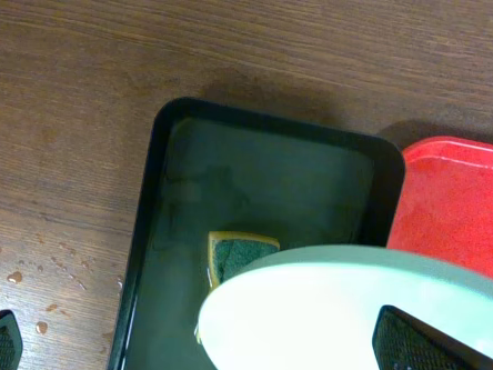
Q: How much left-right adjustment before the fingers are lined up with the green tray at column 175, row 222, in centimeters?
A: About 2.0 cm to the left.
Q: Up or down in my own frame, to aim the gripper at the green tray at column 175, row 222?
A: The gripper should go down.
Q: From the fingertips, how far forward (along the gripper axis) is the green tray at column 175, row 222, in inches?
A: The green tray at column 175, row 222: 7.9 in.
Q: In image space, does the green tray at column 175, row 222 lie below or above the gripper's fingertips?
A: The green tray at column 175, row 222 appears above the gripper's fingertips in the image.
